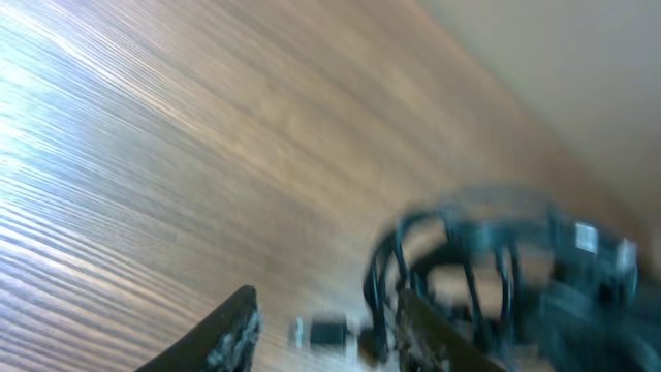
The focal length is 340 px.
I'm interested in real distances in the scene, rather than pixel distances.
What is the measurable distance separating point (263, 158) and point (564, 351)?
11.14 inches

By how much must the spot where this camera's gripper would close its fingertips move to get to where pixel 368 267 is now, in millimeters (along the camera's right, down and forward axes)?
(43, 58, 287)

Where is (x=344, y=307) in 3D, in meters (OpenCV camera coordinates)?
(0.014, 0.129, 0.359)

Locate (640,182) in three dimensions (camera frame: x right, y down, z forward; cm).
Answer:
(63.5, -0.9, 67.9)

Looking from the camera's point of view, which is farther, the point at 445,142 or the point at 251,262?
the point at 445,142

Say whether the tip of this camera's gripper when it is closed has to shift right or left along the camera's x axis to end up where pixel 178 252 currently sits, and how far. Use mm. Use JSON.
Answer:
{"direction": "left", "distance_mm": 132}

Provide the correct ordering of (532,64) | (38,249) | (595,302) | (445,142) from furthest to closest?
(532,64)
(445,142)
(38,249)
(595,302)

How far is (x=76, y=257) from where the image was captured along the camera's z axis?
0.834ft

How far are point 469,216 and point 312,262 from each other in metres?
0.262

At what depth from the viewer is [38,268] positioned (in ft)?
0.794

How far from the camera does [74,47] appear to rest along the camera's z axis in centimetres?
28.0

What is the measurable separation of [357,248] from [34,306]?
0.282 meters

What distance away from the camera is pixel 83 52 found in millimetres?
282

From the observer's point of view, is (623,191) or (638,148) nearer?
(638,148)

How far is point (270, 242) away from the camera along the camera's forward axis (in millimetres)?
331

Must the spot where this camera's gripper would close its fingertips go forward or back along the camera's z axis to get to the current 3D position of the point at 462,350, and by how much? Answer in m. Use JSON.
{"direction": "back", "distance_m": 0.035}

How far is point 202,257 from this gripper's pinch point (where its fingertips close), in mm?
235

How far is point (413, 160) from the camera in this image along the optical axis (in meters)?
0.451

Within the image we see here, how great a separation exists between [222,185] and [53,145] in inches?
5.23

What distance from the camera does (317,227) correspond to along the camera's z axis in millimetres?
361

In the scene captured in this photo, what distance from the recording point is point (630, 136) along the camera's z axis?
597 millimetres

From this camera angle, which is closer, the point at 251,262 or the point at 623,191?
the point at 251,262

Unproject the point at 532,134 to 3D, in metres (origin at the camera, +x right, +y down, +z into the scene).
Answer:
(0.374, -0.097, 0.618)

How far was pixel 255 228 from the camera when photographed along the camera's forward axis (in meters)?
0.327

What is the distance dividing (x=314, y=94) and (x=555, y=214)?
503 millimetres

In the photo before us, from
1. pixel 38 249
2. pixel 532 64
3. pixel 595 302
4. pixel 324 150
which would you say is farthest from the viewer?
pixel 532 64

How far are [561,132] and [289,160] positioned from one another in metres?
0.574
